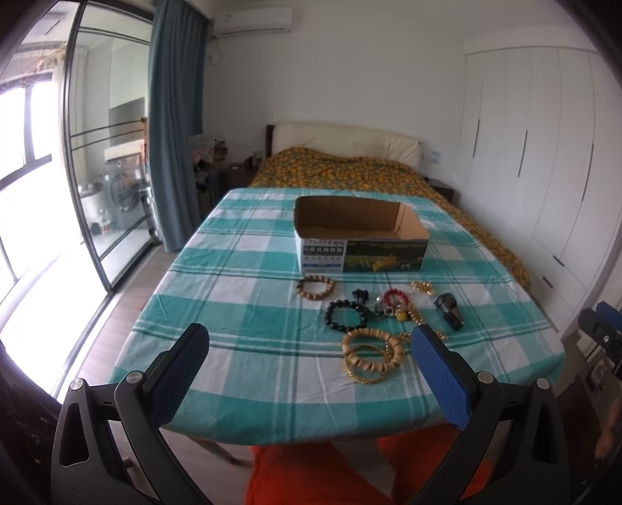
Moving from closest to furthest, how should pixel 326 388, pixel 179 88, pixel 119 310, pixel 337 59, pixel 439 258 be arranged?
pixel 326 388 → pixel 439 258 → pixel 119 310 → pixel 179 88 → pixel 337 59

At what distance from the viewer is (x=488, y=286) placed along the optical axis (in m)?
0.459

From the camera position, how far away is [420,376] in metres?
0.287

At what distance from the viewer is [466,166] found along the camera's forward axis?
2331 millimetres

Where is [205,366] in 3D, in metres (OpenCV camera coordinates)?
(-0.143, 0.151, 0.288)

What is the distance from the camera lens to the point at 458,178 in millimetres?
2532

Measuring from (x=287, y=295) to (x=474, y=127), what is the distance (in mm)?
3015

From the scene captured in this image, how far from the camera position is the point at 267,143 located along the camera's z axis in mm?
2394

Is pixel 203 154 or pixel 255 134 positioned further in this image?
pixel 255 134

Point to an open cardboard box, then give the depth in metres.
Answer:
[360,240], 0.446 metres

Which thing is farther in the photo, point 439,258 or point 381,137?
point 381,137

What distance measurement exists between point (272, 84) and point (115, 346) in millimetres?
2738

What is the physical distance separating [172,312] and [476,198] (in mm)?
2937

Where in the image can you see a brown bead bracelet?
(316, 286)

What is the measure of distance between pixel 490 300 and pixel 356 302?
1.058ft

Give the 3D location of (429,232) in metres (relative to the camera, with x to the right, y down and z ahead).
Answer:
(0.379, -0.079, 0.684)

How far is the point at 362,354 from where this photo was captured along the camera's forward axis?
1.062 feet

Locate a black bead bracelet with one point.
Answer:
(346, 317)

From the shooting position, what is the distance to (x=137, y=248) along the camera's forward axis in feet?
5.808

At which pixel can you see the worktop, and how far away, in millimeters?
(241,279), 455 millimeters

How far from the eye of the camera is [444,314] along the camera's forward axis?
0.365 metres
